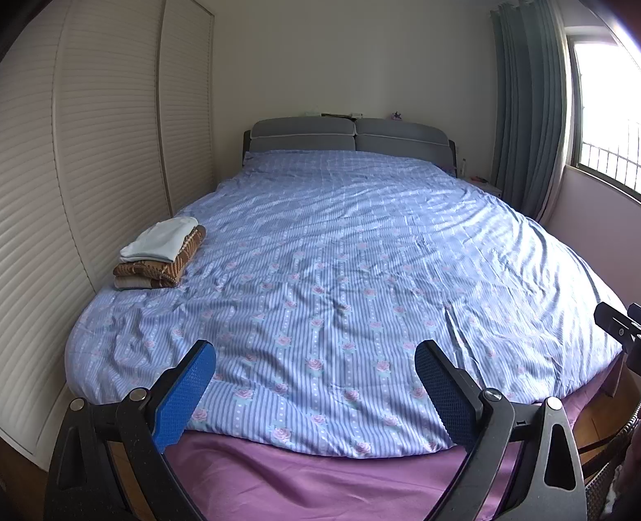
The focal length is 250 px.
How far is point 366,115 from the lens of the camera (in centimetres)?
203.9

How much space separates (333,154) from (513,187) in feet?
5.54

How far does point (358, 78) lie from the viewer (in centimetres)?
186.8

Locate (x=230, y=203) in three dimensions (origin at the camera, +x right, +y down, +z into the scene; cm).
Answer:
(-35.9, -23.3, 94.3)

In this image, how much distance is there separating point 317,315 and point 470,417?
37.9cm

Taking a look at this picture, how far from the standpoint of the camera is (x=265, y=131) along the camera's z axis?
6.346 feet

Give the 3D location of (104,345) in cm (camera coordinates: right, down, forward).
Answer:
(-43.1, 16.5, 34.0)

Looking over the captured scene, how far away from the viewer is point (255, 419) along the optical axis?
0.800 ft

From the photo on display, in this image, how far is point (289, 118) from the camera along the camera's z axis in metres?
1.94

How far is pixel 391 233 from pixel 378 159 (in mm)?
1166

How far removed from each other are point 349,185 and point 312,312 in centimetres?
83.7

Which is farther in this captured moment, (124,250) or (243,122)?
(243,122)

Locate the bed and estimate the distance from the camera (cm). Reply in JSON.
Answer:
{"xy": [359, 246], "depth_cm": 62.5}

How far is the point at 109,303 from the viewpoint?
427mm

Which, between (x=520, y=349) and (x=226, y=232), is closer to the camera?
(x=520, y=349)

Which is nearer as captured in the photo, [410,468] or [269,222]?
[410,468]

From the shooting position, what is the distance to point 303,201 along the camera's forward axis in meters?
0.91

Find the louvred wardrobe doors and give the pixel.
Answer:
(72, 156)

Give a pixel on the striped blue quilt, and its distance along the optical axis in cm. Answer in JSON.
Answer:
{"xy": [339, 279], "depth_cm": 51.8}

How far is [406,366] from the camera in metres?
0.35
